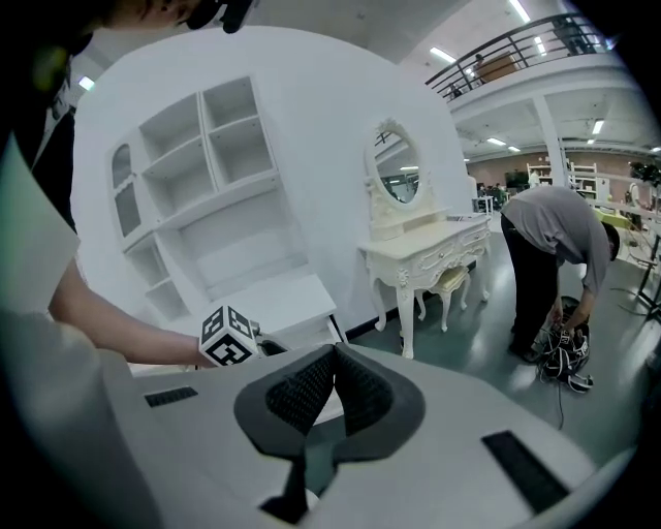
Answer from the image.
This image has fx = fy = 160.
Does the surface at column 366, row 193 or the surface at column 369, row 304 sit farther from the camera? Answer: The surface at column 369, row 304
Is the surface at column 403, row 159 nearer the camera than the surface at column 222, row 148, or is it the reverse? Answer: The surface at column 222, row 148
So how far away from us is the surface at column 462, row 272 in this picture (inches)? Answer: About 39.0 inches
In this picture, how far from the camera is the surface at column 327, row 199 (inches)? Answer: About 38.2 inches
